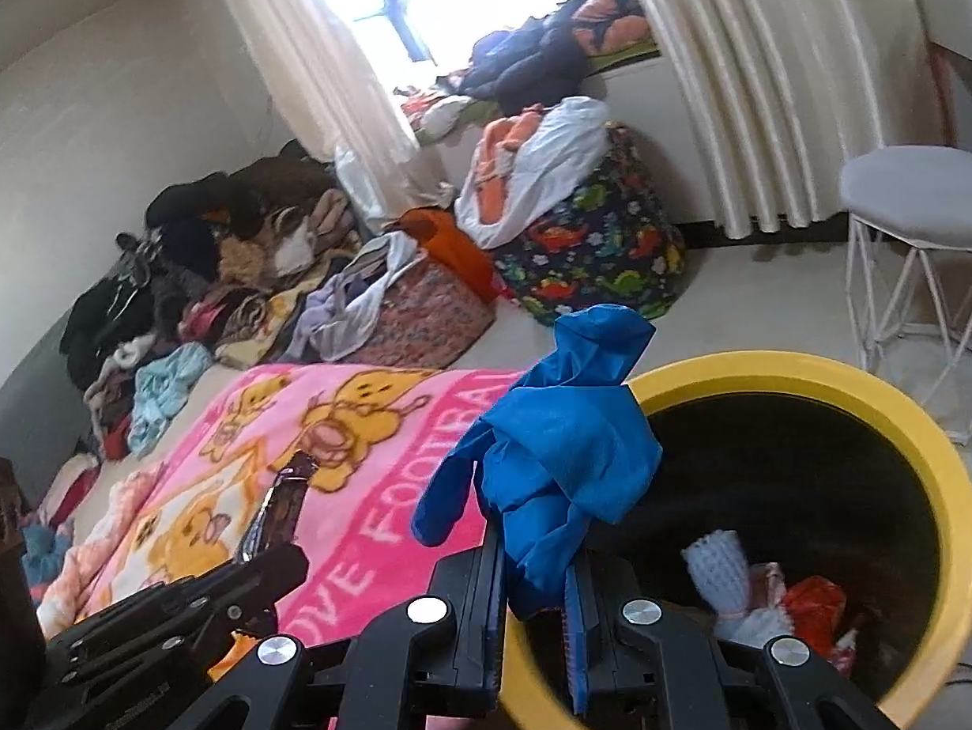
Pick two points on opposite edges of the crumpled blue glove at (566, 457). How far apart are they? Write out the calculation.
Actual size ≈ 3.7 cm
Endpoints: (495, 403), (631, 507)
Apparent size = √((631 − 495)² + (507 − 403)²) = 171 px
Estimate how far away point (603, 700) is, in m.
0.065
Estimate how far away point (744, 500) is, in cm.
34.4
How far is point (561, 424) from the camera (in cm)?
9.8
